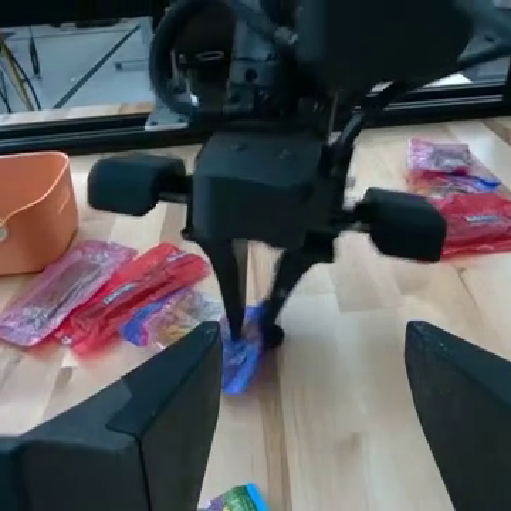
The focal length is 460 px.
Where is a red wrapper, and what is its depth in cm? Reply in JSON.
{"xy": [166, 270], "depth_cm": 33.5}
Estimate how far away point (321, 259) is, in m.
0.24
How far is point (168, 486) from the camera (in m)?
0.07
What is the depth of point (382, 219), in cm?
22.5
